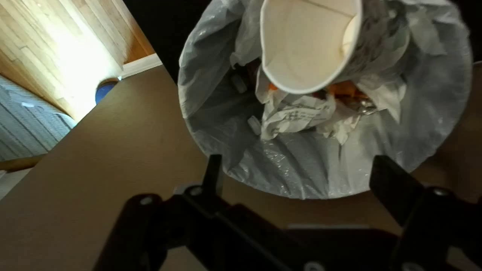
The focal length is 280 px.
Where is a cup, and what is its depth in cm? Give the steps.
Position in the image: (307, 25)
Endpoints: (262, 47), (383, 47)
Size in the image = 383 - 262 = 121 px
True size ≈ 9.3 cm
Distance = focal length × true size / size in the image = 280 × 9.3 / 121 = 21.5 cm
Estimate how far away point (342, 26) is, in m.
0.216
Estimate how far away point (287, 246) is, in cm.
7.6
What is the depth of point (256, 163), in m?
0.378
